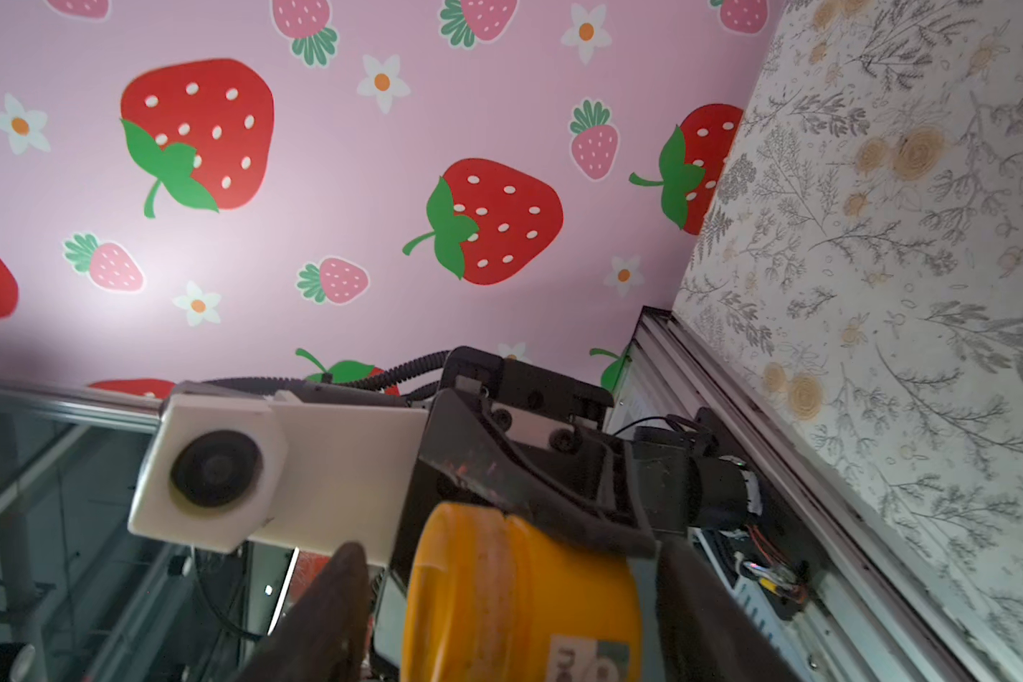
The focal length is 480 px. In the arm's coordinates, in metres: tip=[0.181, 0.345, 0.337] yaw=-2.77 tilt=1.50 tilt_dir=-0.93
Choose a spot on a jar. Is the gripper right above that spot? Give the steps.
Jar: at (522, 619)
Spot straight below the gripper: (512, 571)
Error right in the image ≈ 0.016 m
Error up in the image ≈ -0.012 m
Image right, in the arm's axes = (cos(yaw), sin(yaw)) = (cos(-2.77), sin(-2.77)) = (-0.932, -0.363)
Image up, in the arm's axes = (-sin(yaw), cos(yaw)) = (0.363, -0.932)
Move = error right × image right + error up × image up = 0.016 × (-0.932, -0.363) + (-0.012) × (0.363, -0.932) = (-0.019, 0.005) m
New position = tip + move = (0.181, 0.345) + (-0.019, 0.005) = (0.162, 0.350) m
Length of the move = √((-0.019)² + 0.005²) = 0.01965 m
Lined up (within 0.02 m)? 0.01965 < 0.02, so yes
